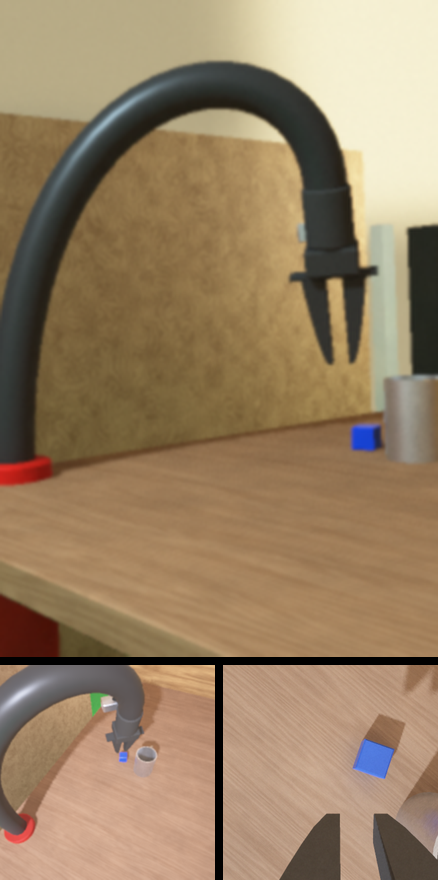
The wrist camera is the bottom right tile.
> Along the approach axis only, how far from the fingertips to the block at pixel <373, 758>? (in centimeters) Answer in JSON.
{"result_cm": 9.4}
> what sideways move puts the gripper in line with the block at pixel <373, 758>? (in centimeters) Answer in JSON. Count right as positive.
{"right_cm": 2.1}
